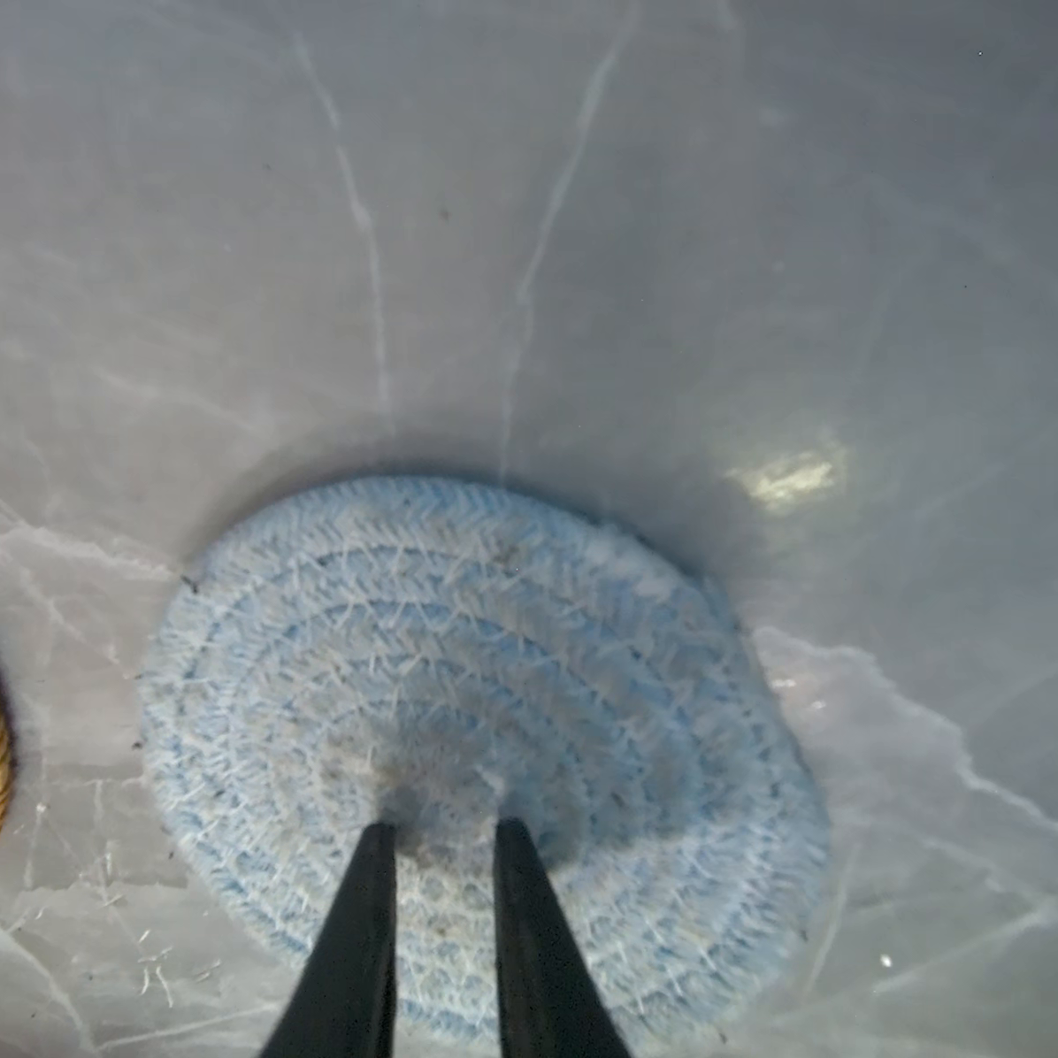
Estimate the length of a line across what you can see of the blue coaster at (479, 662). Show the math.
Actual size ~ 11.4 cm
Edge pixels: (177, 591), (802, 933)
Size in pixels = sqrt((802 - 177)**2 + (933 - 591)**2) = 712 px
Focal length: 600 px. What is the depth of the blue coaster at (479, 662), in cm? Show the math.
Depth = focal length * actual size / size in pixels = 600 * 11.4 / 712 = 9.6 cm
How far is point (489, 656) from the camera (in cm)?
8.9
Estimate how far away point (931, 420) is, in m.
0.07
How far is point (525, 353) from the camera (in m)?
0.08
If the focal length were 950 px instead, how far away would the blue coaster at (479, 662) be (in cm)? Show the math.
Depth = focal length * actual size / size in pixels = 950 * 11.4 / 712 = 15.2 cm
